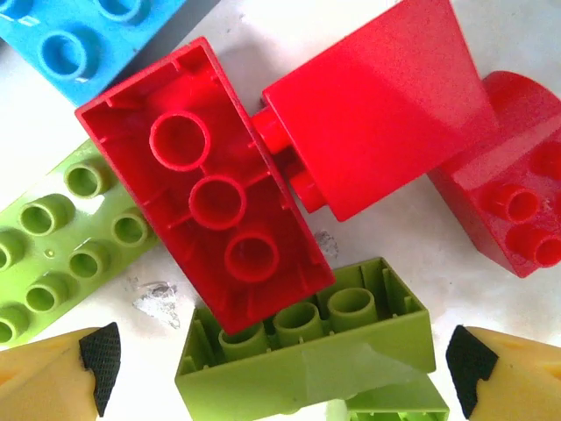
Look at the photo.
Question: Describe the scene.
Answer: Several red, lime green and blue toy building bricks lie scattered on a pale, scuffed surface. Some are upside down, showing the hollow tubes inside. Yellow and black gripper fingers show at the lower left and right edges.

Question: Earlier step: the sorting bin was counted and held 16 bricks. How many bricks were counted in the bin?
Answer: The bin held 16 bricks.

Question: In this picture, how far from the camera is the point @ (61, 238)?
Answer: 9.4 cm or so.

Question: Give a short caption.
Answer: Scattered toy bricks below a gripper

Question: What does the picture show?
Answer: It shows a close view of red, lime and blue toy bricks on a pale surface between two gripper fingers.

